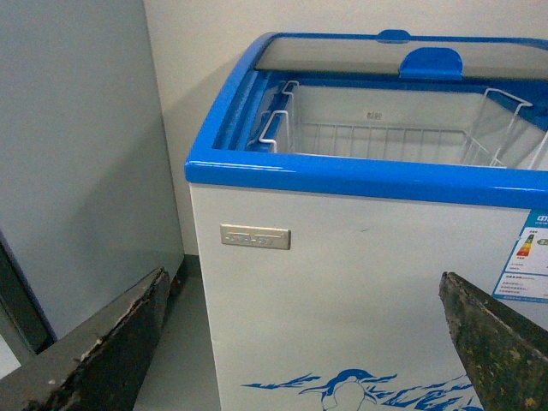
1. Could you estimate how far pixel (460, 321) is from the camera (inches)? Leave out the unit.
3.6
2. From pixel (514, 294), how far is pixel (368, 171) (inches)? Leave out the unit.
8.2
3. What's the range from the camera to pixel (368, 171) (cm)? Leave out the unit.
30.0
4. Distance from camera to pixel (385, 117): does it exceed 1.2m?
no
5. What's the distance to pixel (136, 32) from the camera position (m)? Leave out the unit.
0.757
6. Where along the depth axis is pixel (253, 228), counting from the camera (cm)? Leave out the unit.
34.7
